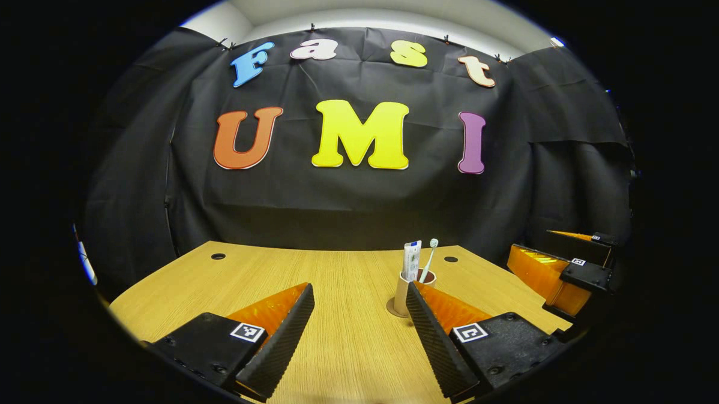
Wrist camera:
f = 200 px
Guess how far the spot at pixel (431, 207) is from the lens. Give it in m.
Answer: Roughly 0.686 m.
Work out how far the spot at pixel (420, 203) is from the camera's viewpoint. Give it in m.
Answer: Roughly 0.675 m.
At what distance from the camera does the spot at pixel (419, 184) appear? Give it in m.
Answer: Roughly 0.665 m.
how far is the spot at pixel (463, 286) from the spot at pixel (420, 203) in real life
Give it in m.
Answer: Roughly 0.369 m.
Next: the spot at pixel (463, 286) or the spot at pixel (390, 141), which is closer to the camera?
Answer: The spot at pixel (463, 286).
Estimate how far the spot at pixel (479, 86) lies from the spot at pixel (342, 212) in the physical scene. Give it in m.
Answer: Roughly 1.016 m.
Depth of the spot at pixel (479, 86) from the viewer? Give it in m.
Answer: Roughly 0.686 m.
What distance separates the spot at pixel (342, 212) from the camera? Give it in m.
Answer: Roughly 0.642 m.
